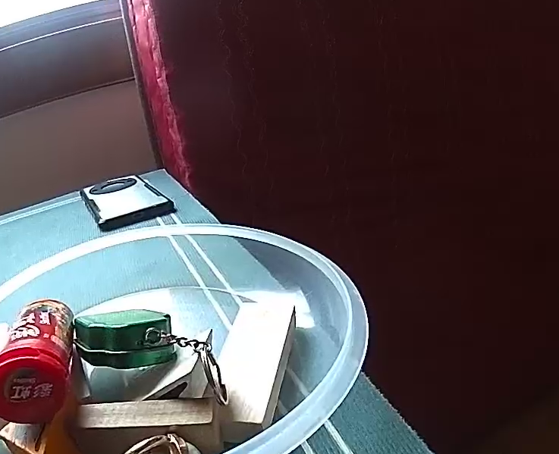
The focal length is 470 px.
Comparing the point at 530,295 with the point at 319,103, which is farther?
the point at 530,295

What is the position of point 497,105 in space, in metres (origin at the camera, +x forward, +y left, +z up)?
(0.684, -0.344, 0.215)

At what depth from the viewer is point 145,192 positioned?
0.500 meters

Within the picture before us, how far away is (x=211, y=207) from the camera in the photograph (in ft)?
1.800

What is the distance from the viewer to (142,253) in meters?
0.320

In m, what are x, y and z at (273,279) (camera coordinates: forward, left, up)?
(0.301, 0.004, -0.034)

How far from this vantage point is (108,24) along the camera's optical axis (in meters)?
0.677

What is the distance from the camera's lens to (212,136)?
0.528 m

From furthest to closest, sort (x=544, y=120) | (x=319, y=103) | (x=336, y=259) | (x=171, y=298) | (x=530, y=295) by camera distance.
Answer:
(x=530, y=295) → (x=544, y=120) → (x=336, y=259) → (x=319, y=103) → (x=171, y=298)

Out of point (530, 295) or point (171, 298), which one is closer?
point (171, 298)

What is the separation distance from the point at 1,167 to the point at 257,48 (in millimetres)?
446

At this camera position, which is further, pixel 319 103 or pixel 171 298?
pixel 319 103

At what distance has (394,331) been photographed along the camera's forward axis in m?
0.712

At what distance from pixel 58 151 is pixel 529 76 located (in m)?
0.784

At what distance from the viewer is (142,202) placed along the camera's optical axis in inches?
18.28

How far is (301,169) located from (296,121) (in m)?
0.060

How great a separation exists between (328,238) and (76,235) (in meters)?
0.323

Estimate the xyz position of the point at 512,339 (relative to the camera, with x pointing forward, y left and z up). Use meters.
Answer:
(0.869, -0.487, -0.204)

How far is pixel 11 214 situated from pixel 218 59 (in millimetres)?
318

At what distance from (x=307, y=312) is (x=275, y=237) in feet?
0.180

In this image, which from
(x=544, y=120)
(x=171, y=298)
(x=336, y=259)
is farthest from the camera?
(x=544, y=120)

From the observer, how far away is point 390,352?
0.722 meters

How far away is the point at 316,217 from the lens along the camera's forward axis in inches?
23.71
